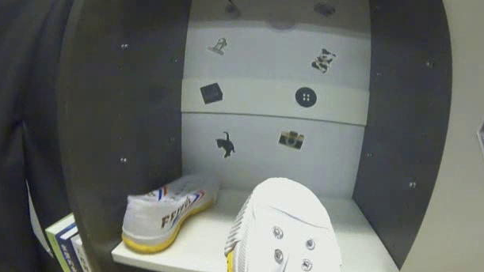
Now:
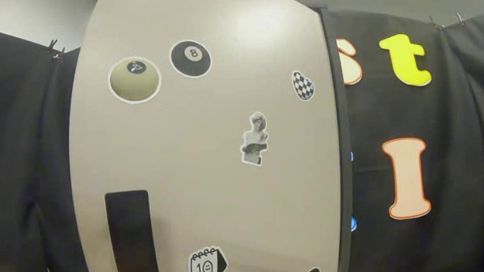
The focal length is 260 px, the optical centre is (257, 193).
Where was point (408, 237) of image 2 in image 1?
hidden
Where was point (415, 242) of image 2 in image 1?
hidden
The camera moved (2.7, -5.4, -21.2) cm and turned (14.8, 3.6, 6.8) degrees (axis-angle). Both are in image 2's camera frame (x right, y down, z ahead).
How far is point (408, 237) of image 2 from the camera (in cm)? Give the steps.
In image 1: hidden, so can't triangulate
Depth by eye: about 81.3 cm
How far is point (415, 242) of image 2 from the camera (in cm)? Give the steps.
In image 1: hidden, so can't triangulate
Depth by eye: about 80.9 cm
